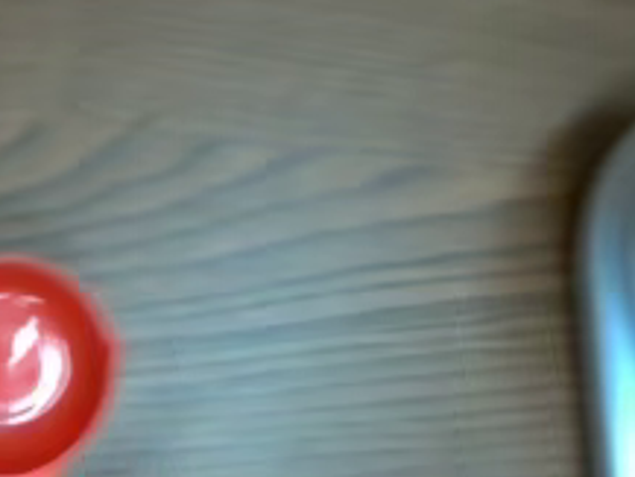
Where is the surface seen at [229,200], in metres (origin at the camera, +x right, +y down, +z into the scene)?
(-0.032, -0.013, 0.337)

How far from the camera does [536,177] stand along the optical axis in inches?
14.94

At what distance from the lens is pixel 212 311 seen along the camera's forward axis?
12.85 inches

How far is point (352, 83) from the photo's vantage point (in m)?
0.364

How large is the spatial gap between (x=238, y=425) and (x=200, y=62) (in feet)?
0.429

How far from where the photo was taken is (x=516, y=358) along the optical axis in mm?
359

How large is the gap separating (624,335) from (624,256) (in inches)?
1.12

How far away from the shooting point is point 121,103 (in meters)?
0.333

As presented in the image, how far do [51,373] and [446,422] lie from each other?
5.65 inches

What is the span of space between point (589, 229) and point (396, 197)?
0.076 meters

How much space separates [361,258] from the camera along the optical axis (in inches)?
13.71

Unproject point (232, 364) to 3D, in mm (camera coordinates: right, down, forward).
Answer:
(-29, 43, 325)

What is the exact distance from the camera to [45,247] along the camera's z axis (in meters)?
0.314

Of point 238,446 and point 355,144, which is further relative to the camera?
point 355,144

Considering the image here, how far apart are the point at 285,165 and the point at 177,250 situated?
52mm

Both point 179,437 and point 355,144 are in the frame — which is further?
point 355,144

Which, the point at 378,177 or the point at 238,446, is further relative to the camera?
the point at 378,177

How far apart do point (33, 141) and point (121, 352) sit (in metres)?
0.078

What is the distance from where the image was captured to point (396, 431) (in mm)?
337

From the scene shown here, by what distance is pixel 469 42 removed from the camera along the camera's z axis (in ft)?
1.261

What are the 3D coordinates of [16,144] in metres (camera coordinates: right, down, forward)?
(-0.102, -0.032, 0.318)
